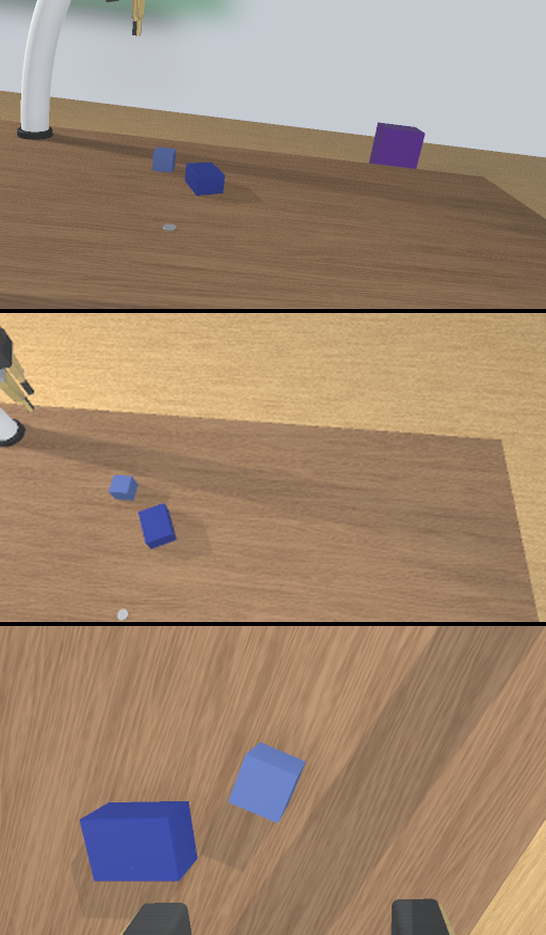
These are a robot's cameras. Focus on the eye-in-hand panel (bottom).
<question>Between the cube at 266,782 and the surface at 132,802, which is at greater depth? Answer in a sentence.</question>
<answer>Out of the cube at 266,782 and the surface at 132,802, the one further from the camera is the surface at 132,802.</answer>
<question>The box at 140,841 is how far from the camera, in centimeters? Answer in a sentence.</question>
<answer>The estimated depth of the box at 140,841 from the camera is 42.4 cm.</answer>
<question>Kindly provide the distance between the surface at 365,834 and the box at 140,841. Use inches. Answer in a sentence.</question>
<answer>The actual distance between the surface at 365,834 and the box at 140,841 is close to 8.7 in.</answer>
